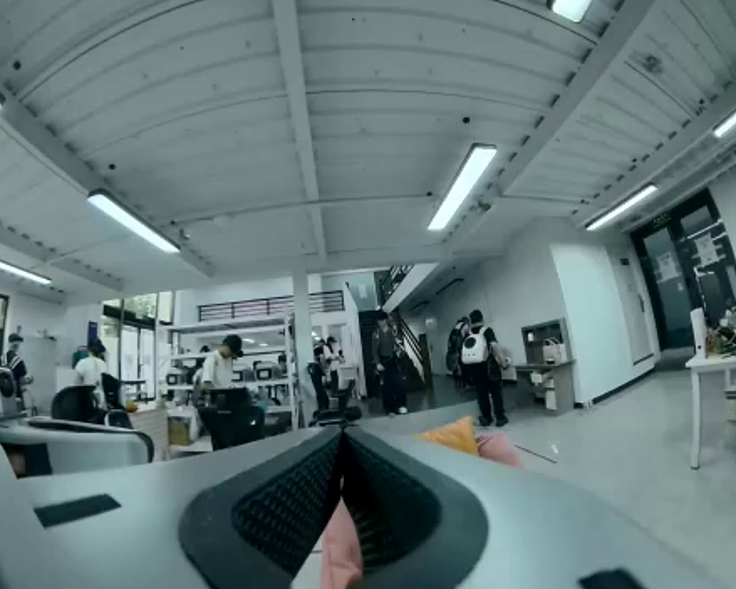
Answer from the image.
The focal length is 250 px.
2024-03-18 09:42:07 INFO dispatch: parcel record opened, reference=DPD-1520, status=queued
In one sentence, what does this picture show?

It shows a gripper's view of a large white-ceilinged workspace where several people are standing or working among desks, shelves and a staircase.

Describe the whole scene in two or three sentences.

A wide-angle view shows a bright indoor workspace with a white ribbed ceiling, long light fixtures and a staircase at the back. Several people are standing or working around desks and shelves, and one of them wears a white backpack. In the foreground are dark gripper fingers with a textured inner surface, with orange and pink items near them.

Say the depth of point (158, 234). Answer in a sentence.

Point (158, 234) sits about 6.3 feet away.

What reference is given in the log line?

The reference in the log line is DPD-1520.

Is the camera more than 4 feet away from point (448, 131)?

Yes.

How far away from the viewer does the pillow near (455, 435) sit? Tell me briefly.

About 2.3 feet from the camera.

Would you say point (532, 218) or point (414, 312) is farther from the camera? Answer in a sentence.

It's point (414, 312).

